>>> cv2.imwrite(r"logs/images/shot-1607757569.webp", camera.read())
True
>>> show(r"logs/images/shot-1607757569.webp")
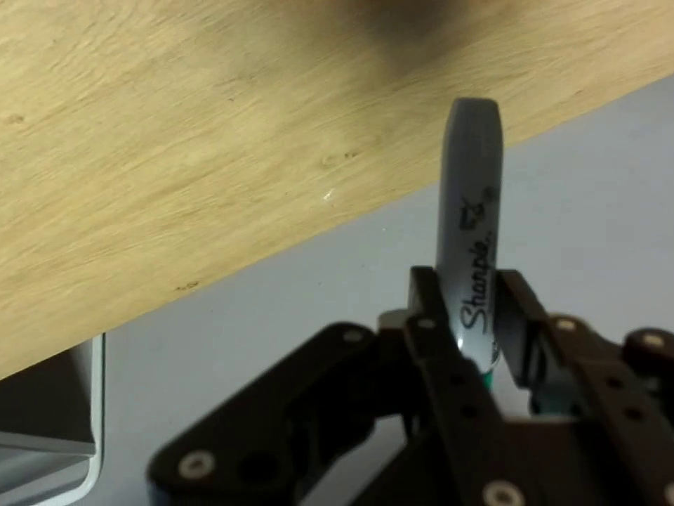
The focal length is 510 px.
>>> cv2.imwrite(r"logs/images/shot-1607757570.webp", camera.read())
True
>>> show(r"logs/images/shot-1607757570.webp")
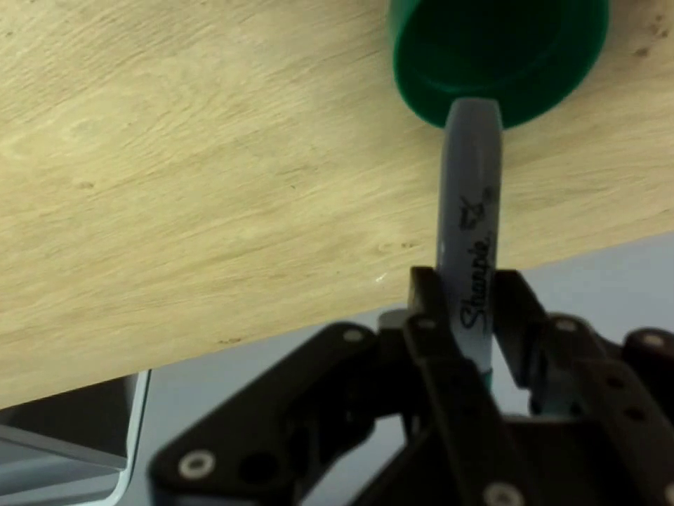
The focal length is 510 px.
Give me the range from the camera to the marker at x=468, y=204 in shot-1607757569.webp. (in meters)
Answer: 0.155
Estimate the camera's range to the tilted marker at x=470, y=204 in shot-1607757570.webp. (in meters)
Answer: 0.154
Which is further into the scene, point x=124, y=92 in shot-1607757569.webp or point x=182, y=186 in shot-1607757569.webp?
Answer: point x=182, y=186 in shot-1607757569.webp
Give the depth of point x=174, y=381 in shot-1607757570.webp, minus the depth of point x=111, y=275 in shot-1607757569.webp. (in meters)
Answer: 0.623
